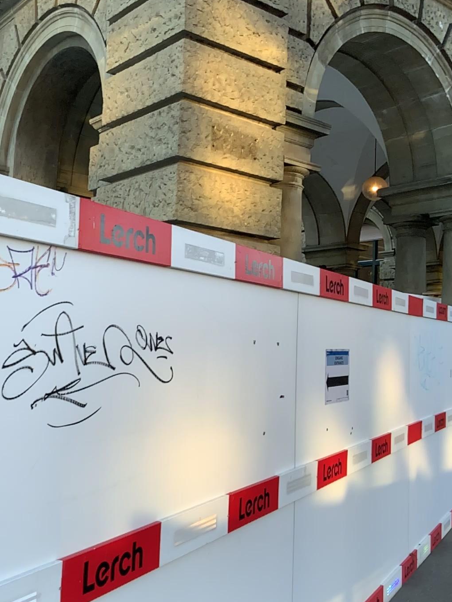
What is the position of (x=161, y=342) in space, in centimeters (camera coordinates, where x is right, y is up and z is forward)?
(-22, -14, 243)

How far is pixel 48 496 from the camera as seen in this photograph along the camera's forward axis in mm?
1910

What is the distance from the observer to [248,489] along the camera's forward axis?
3.01m

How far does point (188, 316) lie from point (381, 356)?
238cm

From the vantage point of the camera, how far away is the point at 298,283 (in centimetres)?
345

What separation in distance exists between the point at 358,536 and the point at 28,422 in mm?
3137

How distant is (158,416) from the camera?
7.94ft

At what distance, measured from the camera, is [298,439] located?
352 cm

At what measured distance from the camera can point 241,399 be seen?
9.76ft

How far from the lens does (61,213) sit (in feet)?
6.23

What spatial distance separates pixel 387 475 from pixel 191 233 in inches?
118

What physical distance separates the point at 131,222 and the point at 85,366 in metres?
0.50

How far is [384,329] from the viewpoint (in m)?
4.68

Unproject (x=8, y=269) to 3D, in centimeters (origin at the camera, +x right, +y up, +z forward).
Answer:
(-55, 8, 176)

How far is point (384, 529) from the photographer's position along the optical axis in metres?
4.94

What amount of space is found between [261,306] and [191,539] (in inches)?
40.4

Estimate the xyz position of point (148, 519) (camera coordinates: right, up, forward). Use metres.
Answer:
(-0.26, -0.72, 2.37)
